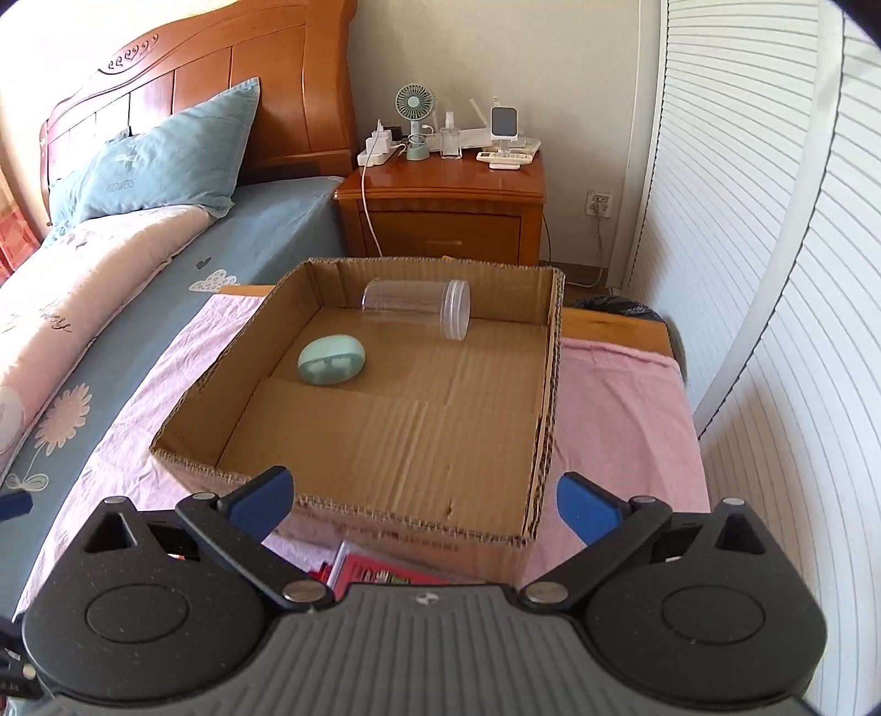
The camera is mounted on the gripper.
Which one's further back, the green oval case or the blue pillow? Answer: The farther one is the blue pillow.
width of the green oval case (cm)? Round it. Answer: 6 centimeters
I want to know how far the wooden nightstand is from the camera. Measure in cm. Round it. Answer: 85 centimeters.
